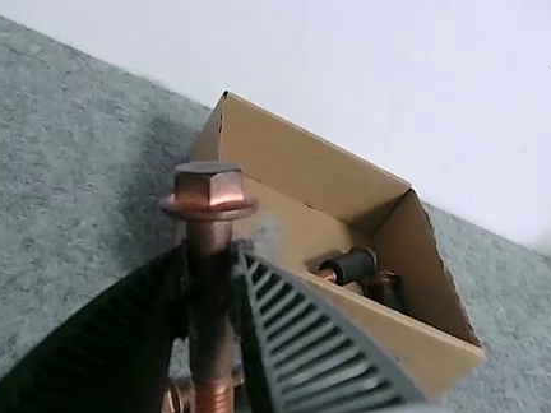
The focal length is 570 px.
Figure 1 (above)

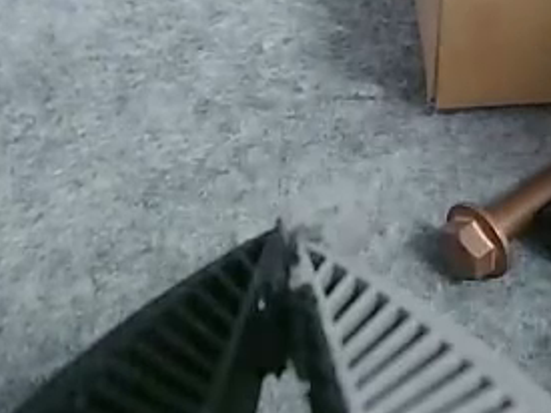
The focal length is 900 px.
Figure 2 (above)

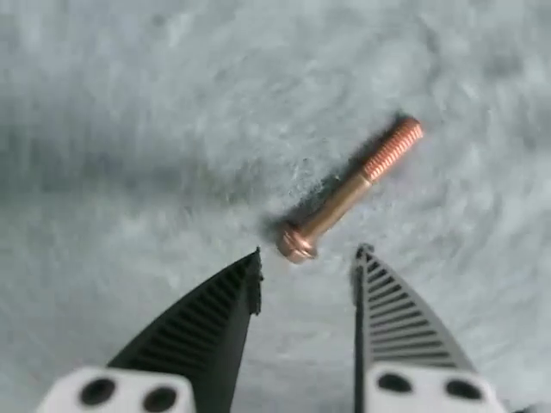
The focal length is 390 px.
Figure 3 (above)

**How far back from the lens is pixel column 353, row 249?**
Roughly 17.9 cm.

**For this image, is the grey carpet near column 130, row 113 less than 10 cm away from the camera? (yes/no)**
No.

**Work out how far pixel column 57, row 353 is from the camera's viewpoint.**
Roughly 20.9 cm.

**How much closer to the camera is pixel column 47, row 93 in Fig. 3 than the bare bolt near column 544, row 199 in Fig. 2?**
8.2 cm.

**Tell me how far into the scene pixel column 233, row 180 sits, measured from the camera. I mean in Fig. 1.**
Roughly 11.6 cm.

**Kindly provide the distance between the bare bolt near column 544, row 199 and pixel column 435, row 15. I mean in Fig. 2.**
Roughly 5.6 cm.

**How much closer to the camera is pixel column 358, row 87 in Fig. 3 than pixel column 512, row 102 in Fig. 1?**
33.8 cm.

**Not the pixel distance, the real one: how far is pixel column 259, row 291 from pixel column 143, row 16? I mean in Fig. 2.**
Roughly 20.5 cm.

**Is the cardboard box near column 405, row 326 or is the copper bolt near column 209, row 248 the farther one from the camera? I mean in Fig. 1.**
The cardboard box.

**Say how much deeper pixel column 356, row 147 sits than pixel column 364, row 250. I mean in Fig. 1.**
Roughly 12.6 cm.

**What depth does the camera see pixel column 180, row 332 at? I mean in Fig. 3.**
Roughly 9.4 cm.

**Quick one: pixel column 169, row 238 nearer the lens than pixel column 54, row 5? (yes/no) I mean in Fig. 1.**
Yes.

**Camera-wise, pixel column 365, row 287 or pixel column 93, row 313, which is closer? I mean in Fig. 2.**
Pixel column 365, row 287.

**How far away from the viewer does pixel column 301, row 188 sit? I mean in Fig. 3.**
Roughly 16.3 cm.

